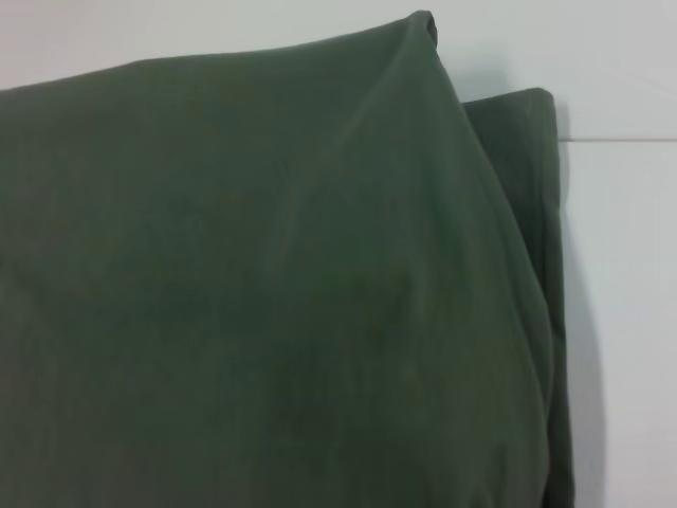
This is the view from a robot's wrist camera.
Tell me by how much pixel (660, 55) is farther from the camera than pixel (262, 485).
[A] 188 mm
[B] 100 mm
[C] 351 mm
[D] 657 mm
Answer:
[B]
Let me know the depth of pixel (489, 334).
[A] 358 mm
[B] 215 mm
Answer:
[B]
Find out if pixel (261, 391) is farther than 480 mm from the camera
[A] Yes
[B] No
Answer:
[B]
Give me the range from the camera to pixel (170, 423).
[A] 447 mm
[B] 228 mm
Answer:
[B]
